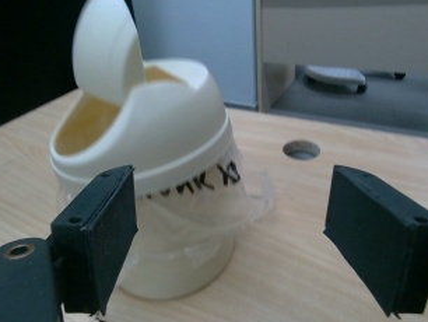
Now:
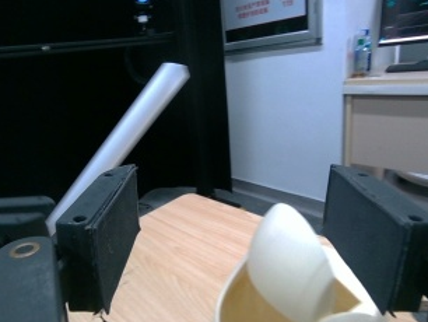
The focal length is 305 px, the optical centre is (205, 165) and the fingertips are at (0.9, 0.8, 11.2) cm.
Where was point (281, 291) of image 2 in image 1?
[92, 68]
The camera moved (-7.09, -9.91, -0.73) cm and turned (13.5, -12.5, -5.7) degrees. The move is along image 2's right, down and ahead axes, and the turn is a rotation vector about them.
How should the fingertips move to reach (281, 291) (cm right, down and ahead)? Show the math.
In image 1: (92, 68)
Lens distortion: small
Corrected for the turn = (92, 68) rotated by (-13.5, 12.5, 5.7) degrees = (172, 139)
Shift in y = 139 - 291 = -152 px
Pixels from centre = 139 - 165 = -26 px
Depth = (focal length · move down - pixels from centre · move ahead) / shift = (305 · (-9.91) - (-26) · (-0.73)) / (-152) = (-3022.55 - 18.98) / (-152) = -3041.53 / (-152) = 20.0 cm
Right of the camera = (x - centre x) · depth / focal length = (281 - 205) · 20.0 / 305 = 5.0 cm
Down from the camera = (y - centre y) · depth / focal length = (291 - 165) · 20.0 / 305 = 8.3 cm
From the fingertips = (right, down, depth) - fingertips = (5.0, 8.3, 20.0) - (0.9, 0.8, 11.2) = (4.1, 7.5, 8.8) cm
Is that point where the fingertips would close? no
